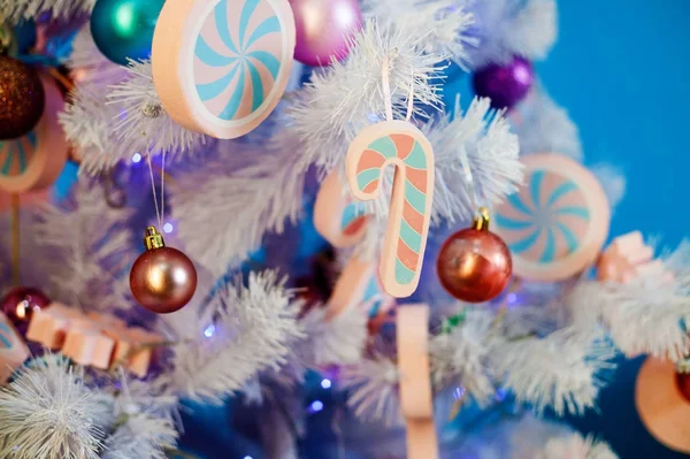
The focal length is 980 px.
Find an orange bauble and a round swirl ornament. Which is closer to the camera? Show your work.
Orange bauble: pixel (475, 264), depth ≈ 81.0 cm
Round swirl ornament: pixel (553, 219), depth ≈ 93.0 cm
Comparison: 81.0 < 93.0
Answer: orange bauble
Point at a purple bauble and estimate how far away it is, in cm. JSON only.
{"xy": [505, 82], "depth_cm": 92.1}
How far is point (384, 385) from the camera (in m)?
0.921
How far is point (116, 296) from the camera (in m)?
0.969
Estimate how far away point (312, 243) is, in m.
1.042
